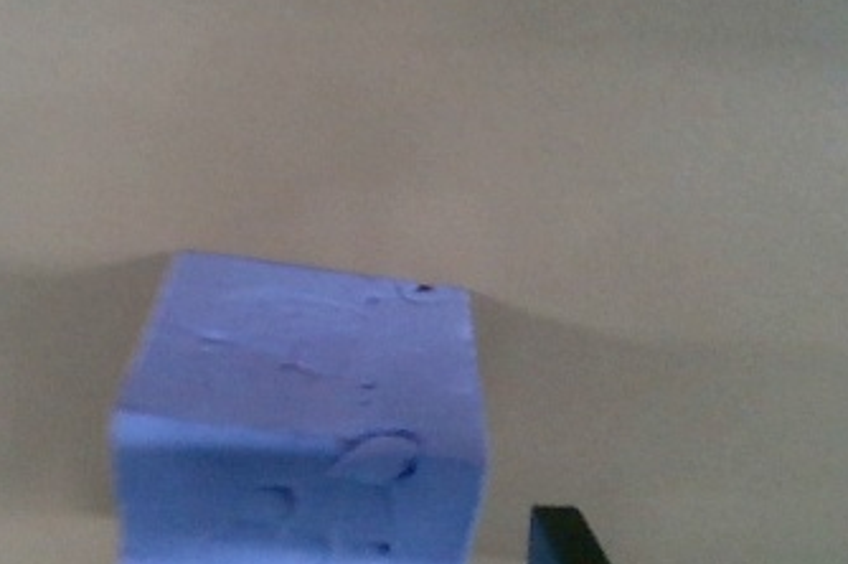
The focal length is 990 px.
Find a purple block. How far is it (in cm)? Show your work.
Pixel: (295, 504)
Edges: (113, 458), (477, 512)
Size in pixels = √((477 - 113)² + (512 - 458)²) = 368 px
Real size ≈ 5.9 cm
Distance = focal length · real size / size in pixels = 990 · 5.9 / 368 = 15.9 cm
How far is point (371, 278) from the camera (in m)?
0.207
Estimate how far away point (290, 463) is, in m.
0.156
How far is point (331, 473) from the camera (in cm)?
15.6
